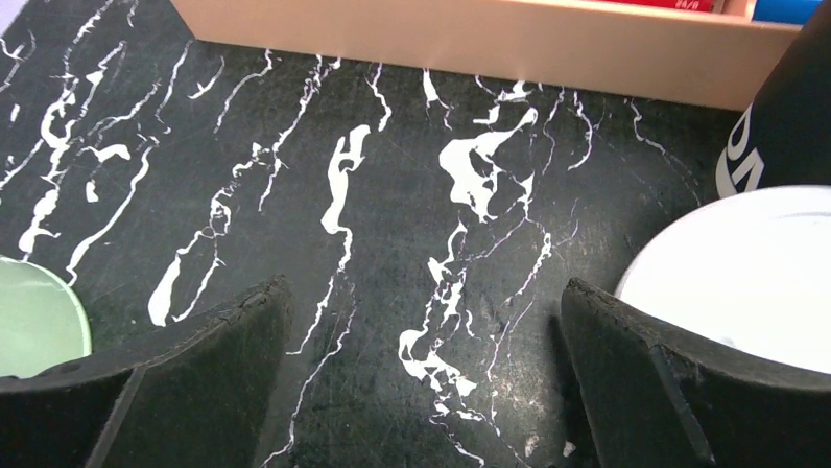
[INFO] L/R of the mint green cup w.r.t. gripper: Left.
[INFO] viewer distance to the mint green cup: 0.156 m.
